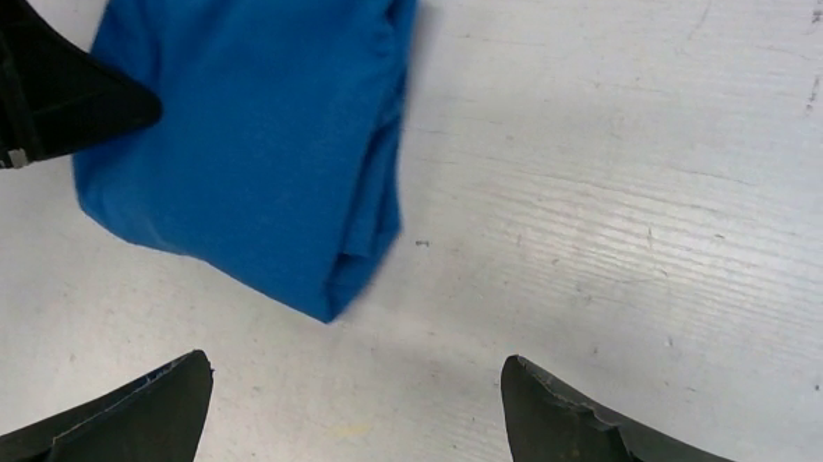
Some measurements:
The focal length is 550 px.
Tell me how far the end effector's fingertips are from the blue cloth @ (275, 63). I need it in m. 0.198 metres
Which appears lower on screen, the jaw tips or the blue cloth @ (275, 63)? the jaw tips
